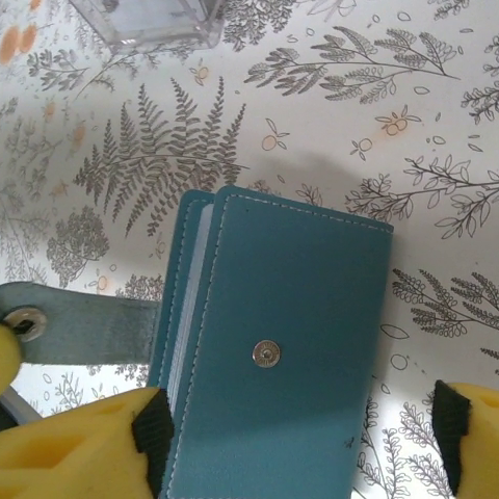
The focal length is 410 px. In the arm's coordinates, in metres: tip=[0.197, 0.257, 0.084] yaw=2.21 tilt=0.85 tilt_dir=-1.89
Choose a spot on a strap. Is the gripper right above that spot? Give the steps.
Strap: pixel (92, 327)
Spot straight below the gripper: (402, 378)
Offset right in the picture ≈ -0.058 m
Offset up in the picture ≈ 0.019 m
Picture right, in the arm's axes = (cos(yaw), sin(yaw)) = (cos(2.21), sin(2.21)) = (-0.597, 0.803)
Picture up, in the arm's axes = (-sin(yaw), cos(yaw)) = (-0.803, -0.597)
Move = offset right · picture right + offset up · picture up = -0.058 · (-0.597, 0.803) + 0.019 · (-0.803, -0.597) = (0.019, -0.058) m
Target = tip + move = (0.197, 0.257) + (0.019, -0.058) = (0.216, 0.199) m
Length of the move = √(0.019² + (-0.058)²) = 0.061 m
Lined up (within 0.02 m)? 0.061 ≥ 0.02, so no
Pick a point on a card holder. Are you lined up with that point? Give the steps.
Card holder: pixel (277, 283)
Spot straight below the gripper: (402, 378)
Offset right in the picture ≈ -0.025 m
Offset up in the picture ≈ 0.033 m
Picture right, in the arm's axes = (cos(yaw), sin(yaw)) = (cos(2.21), sin(2.21)) = (-0.597, 0.803)
Picture up, in the arm's axes = (-sin(yaw), cos(yaw)) = (-0.803, -0.597)
Move = offset right · picture right + offset up · picture up = -0.025 · (-0.597, 0.803) + 0.033 · (-0.803, -0.597) = (-0.012, -0.040) m
Target = tip + move = (0.197, 0.257) + (-0.012, -0.040) = (0.185, 0.217) m
Length of the move = √((-0.012)² + (-0.040)²) = 0.042 m
Lined up (within 0.02 m)? 0.042 ≥ 0.02, so no
